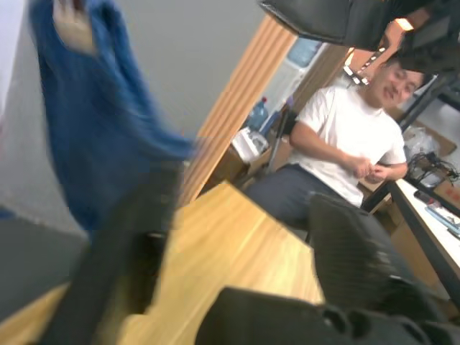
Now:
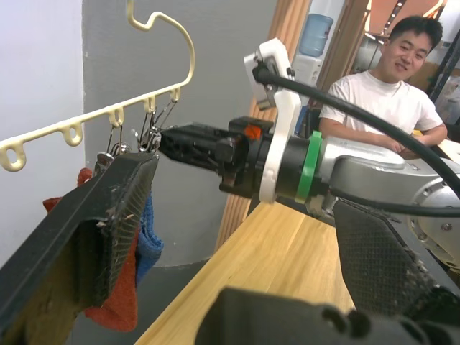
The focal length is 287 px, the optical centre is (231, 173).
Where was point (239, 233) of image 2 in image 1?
[182, 216]
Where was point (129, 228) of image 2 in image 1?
on the gripper
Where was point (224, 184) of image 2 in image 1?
moved
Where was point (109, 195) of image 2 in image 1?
on the gripper
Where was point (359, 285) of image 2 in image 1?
on the gripper
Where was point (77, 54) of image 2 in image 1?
out of view
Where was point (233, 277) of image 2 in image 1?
hidden
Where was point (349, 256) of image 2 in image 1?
on the gripper
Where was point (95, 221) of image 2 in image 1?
on the gripper
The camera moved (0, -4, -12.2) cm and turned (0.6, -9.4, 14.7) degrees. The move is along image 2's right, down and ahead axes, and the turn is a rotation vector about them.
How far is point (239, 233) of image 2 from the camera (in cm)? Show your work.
Match in image 1: (182, 216)
Lens distortion: small
Without the rotation = (182, 216) rotated by (-0.6, 9.4, -14.7) degrees = (242, 224)
Shift in y = 224 - 233 = -9 px, too small to triangulate
Depth by eye ≈ 51.9 cm
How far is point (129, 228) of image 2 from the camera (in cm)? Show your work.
Match in image 1: it moves with the camera, so can't triangulate
Depth by eye ≈ 7.2 cm
